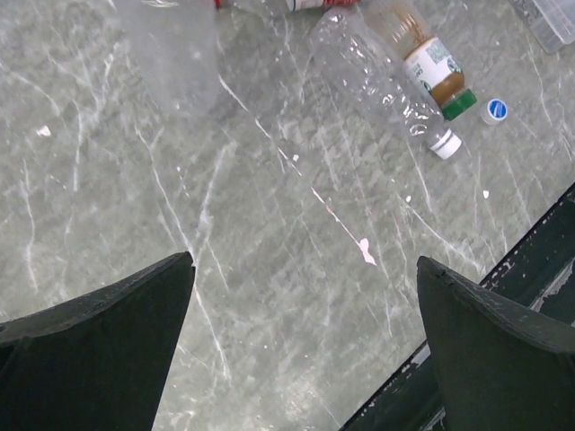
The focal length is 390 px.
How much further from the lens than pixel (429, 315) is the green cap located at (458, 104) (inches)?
12.5
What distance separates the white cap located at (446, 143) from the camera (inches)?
16.9
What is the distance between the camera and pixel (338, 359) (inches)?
16.3
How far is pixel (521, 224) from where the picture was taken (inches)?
18.5
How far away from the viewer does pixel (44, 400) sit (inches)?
2.9
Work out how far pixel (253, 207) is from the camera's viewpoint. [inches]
16.9
